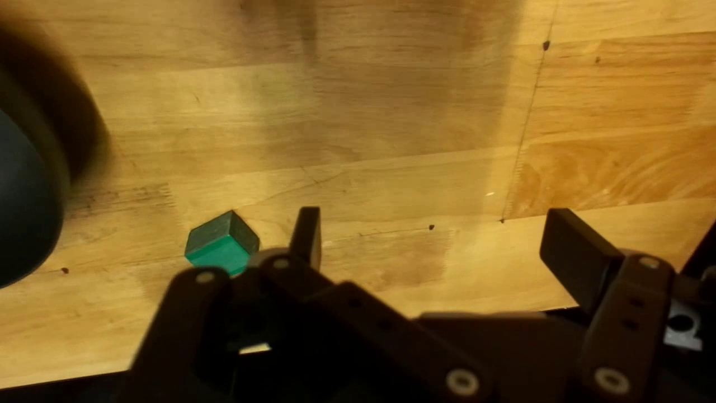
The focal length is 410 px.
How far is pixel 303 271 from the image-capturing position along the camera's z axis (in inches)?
4.40

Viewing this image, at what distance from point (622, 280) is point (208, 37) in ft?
0.776

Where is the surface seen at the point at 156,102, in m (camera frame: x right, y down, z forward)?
(-0.127, -0.063, 0.257)

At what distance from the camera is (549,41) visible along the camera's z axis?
272 millimetres

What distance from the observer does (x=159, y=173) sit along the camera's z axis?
287 mm

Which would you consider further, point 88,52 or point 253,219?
point 253,219

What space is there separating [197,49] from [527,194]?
274mm

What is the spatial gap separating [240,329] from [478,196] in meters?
0.268

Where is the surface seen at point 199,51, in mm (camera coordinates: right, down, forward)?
(-95, -90, 243)

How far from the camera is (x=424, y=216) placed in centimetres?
34.8

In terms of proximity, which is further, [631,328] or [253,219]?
[253,219]

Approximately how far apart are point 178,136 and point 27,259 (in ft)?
0.378

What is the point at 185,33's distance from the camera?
0.236m

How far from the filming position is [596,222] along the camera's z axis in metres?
0.384

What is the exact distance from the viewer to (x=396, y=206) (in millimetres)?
337

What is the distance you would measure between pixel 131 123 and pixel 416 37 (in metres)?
0.189

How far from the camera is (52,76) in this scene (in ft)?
0.787

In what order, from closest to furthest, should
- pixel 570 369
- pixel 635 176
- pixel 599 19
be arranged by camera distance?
pixel 570 369 → pixel 599 19 → pixel 635 176

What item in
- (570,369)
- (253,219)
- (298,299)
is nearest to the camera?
(570,369)

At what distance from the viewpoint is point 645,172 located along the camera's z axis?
35.4cm

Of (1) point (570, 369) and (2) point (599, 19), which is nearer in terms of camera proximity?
(1) point (570, 369)

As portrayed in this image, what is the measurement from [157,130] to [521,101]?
25.1 centimetres

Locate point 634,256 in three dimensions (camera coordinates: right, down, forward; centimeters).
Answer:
(8.0, 1.6, 12.0)
